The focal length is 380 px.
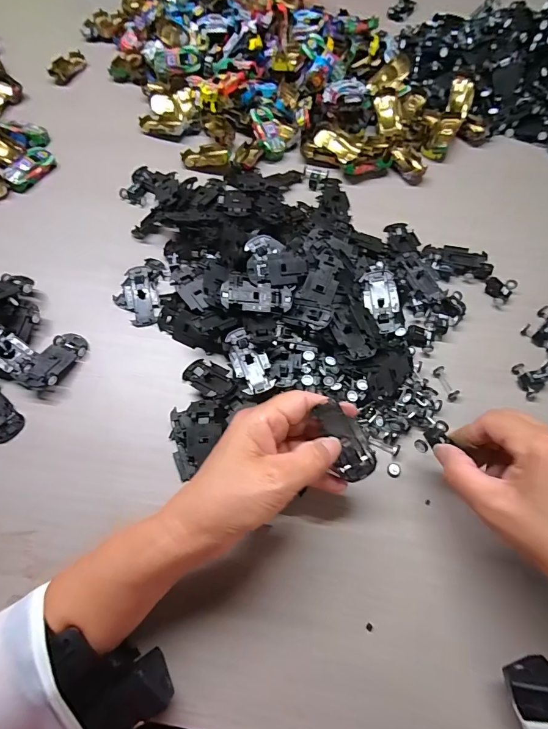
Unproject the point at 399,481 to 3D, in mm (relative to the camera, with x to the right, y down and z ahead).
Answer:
(105, 100, 313)

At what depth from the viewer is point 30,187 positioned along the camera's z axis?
0.46 m

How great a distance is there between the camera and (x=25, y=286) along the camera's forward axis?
1.225 feet

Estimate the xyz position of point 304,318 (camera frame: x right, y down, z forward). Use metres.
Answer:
(0.027, -0.041, 0.349)

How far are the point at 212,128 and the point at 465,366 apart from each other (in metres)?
0.44

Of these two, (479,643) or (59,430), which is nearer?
(479,643)

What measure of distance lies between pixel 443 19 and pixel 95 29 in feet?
1.70

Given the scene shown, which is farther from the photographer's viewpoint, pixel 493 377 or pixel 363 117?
pixel 363 117

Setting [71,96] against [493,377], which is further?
[71,96]

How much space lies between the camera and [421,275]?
39.4 centimetres

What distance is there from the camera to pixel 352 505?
0.30 m

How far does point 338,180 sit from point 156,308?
0.27 meters

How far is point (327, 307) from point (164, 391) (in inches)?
6.63

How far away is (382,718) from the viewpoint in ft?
0.81

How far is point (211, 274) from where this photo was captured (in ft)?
1.23

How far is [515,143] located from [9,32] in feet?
2.48

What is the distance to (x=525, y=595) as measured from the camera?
0.862 ft

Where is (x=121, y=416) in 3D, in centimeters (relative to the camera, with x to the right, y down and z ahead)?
(-13.7, 4.8, 33.4)

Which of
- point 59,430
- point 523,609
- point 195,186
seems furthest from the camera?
point 195,186

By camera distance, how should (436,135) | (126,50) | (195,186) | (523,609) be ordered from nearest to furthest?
(523,609), (195,186), (436,135), (126,50)

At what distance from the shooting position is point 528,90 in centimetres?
51.3

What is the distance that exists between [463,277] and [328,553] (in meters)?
0.31

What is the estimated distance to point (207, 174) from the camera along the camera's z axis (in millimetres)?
467
